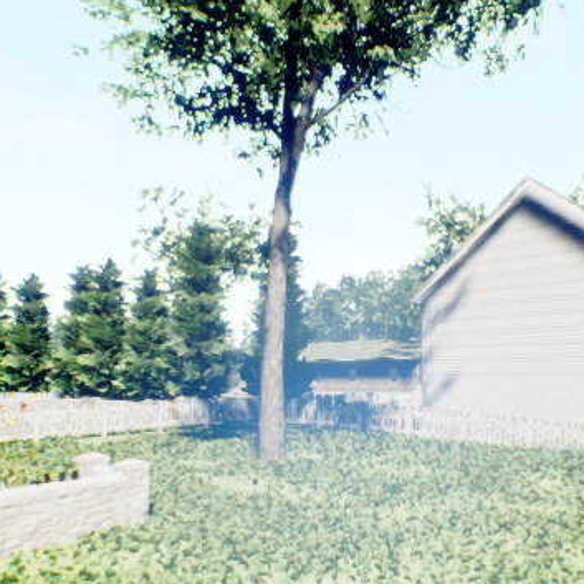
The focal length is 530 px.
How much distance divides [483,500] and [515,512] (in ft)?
3.07

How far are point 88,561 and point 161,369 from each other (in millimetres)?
30942

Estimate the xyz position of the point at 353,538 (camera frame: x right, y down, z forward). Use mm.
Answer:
(984, 3950, 7973)

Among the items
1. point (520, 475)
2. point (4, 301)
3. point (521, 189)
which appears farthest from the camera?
point (4, 301)

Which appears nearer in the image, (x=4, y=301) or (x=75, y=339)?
(x=75, y=339)

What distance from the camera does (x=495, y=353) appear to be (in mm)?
20896

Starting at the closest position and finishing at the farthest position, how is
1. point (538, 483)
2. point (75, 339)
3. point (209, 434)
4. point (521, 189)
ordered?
point (538, 483) → point (521, 189) → point (209, 434) → point (75, 339)

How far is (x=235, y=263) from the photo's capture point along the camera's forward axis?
65.2 metres

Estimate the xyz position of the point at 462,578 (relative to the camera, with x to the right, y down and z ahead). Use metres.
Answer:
(2.24, 3.78, 6.36)

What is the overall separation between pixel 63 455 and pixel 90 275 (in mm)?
29751

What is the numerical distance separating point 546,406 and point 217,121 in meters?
15.3

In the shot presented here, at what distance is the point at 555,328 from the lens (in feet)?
63.7

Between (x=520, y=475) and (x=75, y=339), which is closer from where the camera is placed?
(x=520, y=475)

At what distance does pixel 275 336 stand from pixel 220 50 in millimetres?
7660

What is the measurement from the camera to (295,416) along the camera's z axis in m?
27.0

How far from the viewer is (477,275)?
2195cm

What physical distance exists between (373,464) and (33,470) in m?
9.20

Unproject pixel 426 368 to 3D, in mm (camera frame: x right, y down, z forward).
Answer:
(6083, 3506, 23010)

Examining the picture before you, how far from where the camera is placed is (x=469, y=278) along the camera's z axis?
873 inches

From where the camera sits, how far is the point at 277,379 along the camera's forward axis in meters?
15.9

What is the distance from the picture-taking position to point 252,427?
25.6 metres

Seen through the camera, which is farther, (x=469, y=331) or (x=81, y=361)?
(x=81, y=361)

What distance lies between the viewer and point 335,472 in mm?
13317
